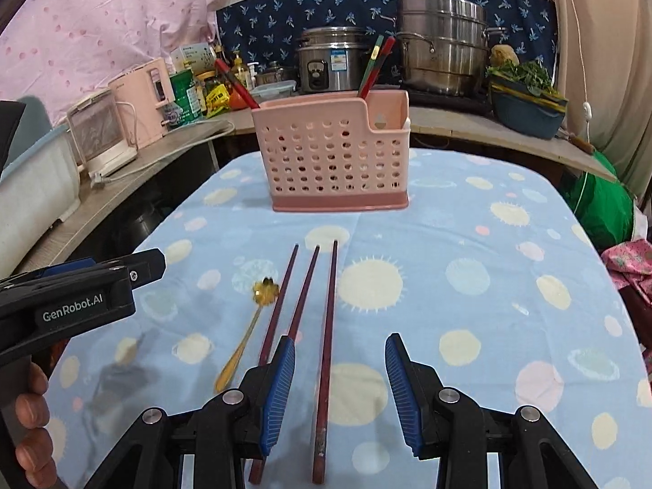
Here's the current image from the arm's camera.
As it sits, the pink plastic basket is 5.6 inches tall.
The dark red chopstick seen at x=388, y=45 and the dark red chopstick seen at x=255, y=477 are 15.3 inches apart.
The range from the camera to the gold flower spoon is 10.2 inches.
